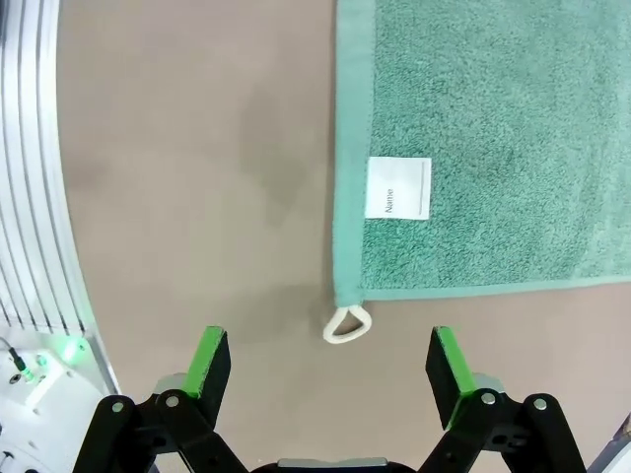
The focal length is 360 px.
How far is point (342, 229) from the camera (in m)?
0.19
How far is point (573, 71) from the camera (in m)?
0.15
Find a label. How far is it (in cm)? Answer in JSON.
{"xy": [399, 188], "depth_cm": 17.7}
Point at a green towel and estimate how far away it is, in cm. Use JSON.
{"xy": [493, 129], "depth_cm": 16.8}
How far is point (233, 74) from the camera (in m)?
0.15
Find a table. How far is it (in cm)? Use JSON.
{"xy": [198, 148], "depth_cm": 16.7}
